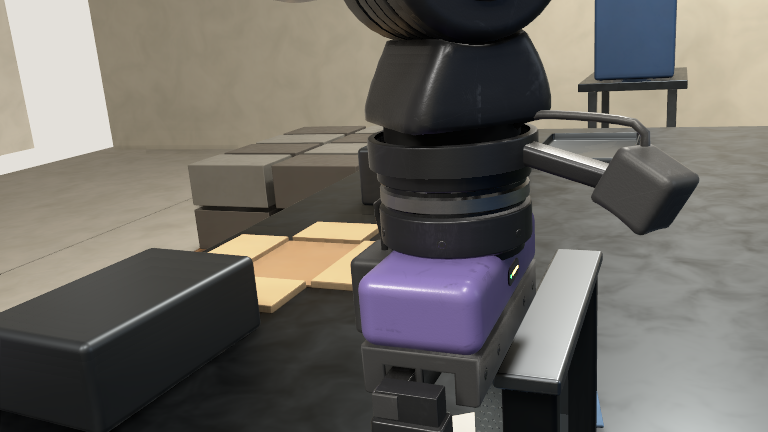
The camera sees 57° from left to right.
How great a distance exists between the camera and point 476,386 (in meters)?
0.254

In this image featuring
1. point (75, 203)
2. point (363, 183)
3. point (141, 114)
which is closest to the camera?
point (363, 183)

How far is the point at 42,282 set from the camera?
11.852 feet

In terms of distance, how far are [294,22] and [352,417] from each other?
21.664 ft

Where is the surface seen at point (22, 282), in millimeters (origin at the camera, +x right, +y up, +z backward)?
(-1873, -345, -3636)

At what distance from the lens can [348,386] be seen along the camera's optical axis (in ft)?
1.970

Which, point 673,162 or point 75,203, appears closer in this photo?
point 673,162

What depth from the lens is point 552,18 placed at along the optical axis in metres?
5.877

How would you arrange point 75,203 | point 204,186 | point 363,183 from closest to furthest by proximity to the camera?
1. point 363,183
2. point 204,186
3. point 75,203

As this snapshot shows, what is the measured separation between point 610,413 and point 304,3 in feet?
21.635

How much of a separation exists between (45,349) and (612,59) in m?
4.130

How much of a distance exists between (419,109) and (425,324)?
0.077 meters

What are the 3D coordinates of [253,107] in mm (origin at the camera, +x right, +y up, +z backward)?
(-1341, 1115, -7211)

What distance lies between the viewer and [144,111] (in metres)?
7.754

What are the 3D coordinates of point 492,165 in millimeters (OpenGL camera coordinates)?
(40, 19, -259)

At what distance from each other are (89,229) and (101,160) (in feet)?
9.914

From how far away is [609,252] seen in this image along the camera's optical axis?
88.3 centimetres

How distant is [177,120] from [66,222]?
9.815 feet

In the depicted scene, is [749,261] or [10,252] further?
[10,252]

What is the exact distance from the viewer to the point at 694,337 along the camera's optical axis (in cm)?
64.2

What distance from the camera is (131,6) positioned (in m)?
7.445

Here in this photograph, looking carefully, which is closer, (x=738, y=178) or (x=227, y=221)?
(x=738, y=178)

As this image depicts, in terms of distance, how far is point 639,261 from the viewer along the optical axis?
844 mm
